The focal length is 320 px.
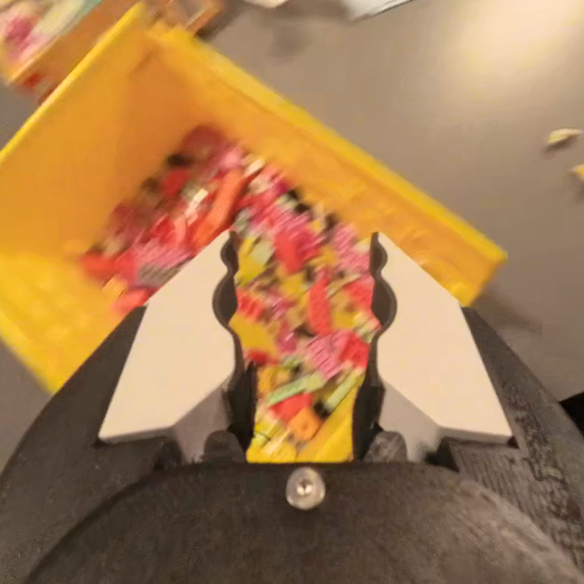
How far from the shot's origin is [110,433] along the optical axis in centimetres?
6.5

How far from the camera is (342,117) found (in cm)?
28.1

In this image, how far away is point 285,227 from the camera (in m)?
0.275

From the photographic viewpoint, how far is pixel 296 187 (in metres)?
0.275

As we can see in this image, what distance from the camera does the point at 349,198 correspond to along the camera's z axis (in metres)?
0.221

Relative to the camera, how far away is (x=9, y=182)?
0.225m

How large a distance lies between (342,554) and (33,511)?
0.159 feet

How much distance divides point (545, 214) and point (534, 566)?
0.928ft

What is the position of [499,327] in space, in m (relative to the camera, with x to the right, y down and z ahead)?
(0.163, 0.026, 0.246)

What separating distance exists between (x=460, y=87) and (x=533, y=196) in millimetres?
115

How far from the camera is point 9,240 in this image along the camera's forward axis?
0.820 ft

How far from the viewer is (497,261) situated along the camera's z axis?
0.156m

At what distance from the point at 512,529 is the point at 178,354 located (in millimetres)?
70

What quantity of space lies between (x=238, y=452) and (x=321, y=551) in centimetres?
2.1

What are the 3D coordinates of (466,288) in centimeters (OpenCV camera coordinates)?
(11.5, -0.4, 20.4)

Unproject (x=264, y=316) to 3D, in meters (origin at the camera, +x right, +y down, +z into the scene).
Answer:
(-0.022, 0.018, 0.274)

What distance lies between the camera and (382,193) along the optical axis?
18.1cm
